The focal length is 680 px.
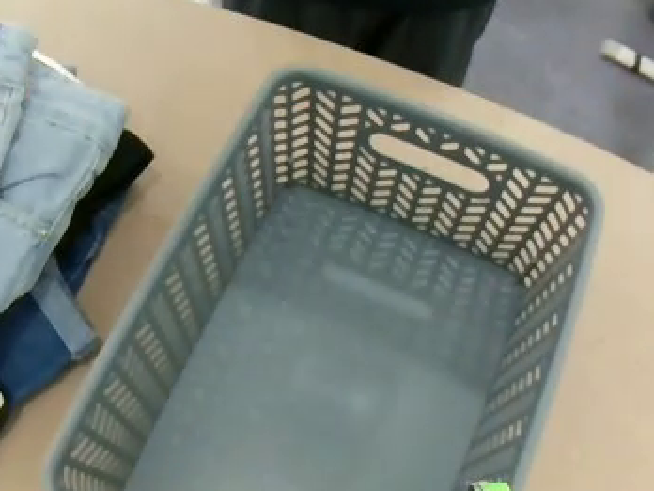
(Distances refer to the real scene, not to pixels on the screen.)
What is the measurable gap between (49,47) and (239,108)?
0.201 m

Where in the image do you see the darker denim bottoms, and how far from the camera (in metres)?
(34,343), 0.428 metres

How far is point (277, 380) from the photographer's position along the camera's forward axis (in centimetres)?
45.3

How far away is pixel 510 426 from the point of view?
1.204 feet

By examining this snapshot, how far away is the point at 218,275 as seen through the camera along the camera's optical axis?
1.484 feet

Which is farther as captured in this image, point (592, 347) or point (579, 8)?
point (579, 8)

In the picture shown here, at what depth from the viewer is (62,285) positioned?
44.5 cm

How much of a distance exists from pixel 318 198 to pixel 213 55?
0.178m

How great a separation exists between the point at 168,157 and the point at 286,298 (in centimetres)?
15.7

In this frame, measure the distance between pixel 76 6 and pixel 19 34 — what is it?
0.241 meters

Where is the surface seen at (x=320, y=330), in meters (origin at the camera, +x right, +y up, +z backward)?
(-0.005, -0.059, -0.473)

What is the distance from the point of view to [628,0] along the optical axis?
2.053 meters

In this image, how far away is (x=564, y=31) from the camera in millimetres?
1928

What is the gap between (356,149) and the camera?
46.7cm

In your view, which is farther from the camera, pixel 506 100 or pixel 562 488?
pixel 506 100

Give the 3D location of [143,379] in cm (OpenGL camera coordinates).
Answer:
(-10.9, -7.8, -38.7)

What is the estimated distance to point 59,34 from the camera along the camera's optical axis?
59.8 centimetres

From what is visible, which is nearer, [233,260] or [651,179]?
[233,260]
